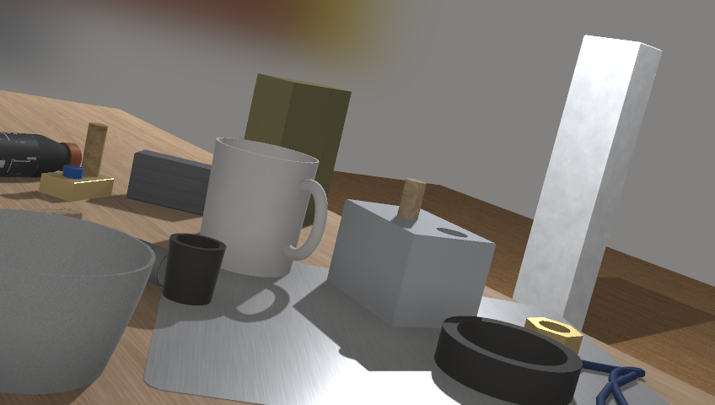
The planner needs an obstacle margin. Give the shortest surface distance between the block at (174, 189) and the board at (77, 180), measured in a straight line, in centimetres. 1.5 centimeters
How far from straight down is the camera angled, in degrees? 81°
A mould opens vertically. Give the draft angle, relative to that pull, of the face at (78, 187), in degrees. 1°
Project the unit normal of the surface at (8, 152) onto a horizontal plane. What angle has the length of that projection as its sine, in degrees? 71°
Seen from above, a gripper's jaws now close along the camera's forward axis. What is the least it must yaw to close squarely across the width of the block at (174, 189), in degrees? 2°
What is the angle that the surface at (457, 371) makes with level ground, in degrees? 90°
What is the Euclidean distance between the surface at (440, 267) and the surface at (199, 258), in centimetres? 18.3 centimeters
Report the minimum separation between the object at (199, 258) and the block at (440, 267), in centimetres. 12.6 centimeters
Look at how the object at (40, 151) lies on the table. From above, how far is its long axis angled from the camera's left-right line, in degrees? 58°
